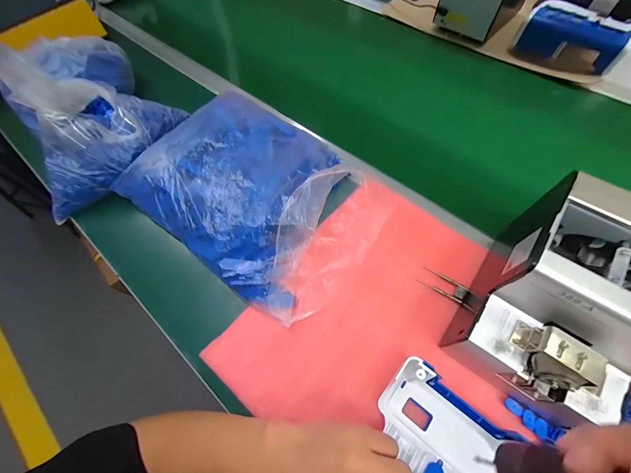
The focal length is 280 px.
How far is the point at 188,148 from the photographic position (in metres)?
0.405

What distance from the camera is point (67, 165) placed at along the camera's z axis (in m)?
0.418

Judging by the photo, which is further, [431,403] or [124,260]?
[124,260]

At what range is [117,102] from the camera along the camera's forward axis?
0.446 metres

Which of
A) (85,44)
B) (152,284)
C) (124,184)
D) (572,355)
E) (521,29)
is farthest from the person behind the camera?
(152,284)

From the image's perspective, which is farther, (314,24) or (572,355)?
(314,24)

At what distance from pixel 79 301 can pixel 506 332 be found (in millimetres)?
1405

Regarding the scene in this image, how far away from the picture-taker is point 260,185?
1.246 feet

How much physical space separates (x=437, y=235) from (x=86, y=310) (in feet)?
4.398

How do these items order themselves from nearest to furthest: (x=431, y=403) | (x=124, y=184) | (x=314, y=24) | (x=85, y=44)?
1. (x=431, y=403)
2. (x=124, y=184)
3. (x=85, y=44)
4. (x=314, y=24)

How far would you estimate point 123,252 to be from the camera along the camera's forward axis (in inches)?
24.38

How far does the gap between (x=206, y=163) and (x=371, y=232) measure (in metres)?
0.257

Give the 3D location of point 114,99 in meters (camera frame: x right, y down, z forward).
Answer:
(-0.326, -0.223, 0.448)

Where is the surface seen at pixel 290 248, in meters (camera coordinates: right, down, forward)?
(-0.032, 0.016, 0.351)

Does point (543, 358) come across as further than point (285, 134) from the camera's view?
No

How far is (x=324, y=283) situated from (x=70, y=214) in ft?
1.409

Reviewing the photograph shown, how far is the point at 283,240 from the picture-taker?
1.135ft

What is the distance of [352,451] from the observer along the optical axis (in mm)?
213

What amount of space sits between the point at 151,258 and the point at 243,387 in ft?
1.656

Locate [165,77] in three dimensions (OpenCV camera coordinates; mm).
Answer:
(-312, -331, 575)

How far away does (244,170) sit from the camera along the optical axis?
0.394m

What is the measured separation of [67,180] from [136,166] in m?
0.098

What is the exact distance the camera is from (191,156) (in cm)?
40.0
